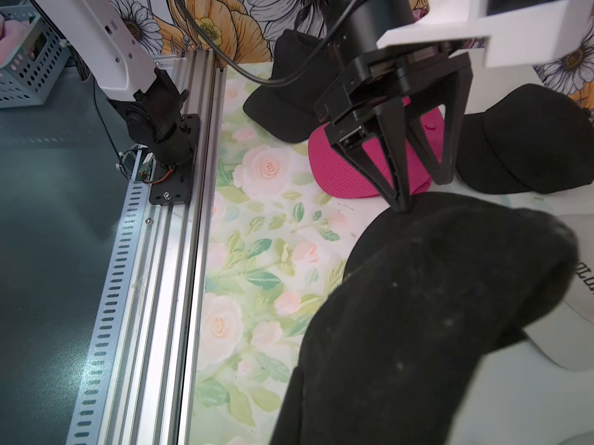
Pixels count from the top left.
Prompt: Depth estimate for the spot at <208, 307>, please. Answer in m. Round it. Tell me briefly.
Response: From the lens, the spot at <208, 307> is about 0.38 m away.

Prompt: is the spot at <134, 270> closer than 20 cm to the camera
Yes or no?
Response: No.

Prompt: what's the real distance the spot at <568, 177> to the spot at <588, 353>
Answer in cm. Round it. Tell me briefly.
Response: As the crow flies, the spot at <568, 177> to the spot at <588, 353> is 26 cm.

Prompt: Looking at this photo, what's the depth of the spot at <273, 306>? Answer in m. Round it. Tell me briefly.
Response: In this image, the depth of the spot at <273, 306> is roughly 0.37 m.

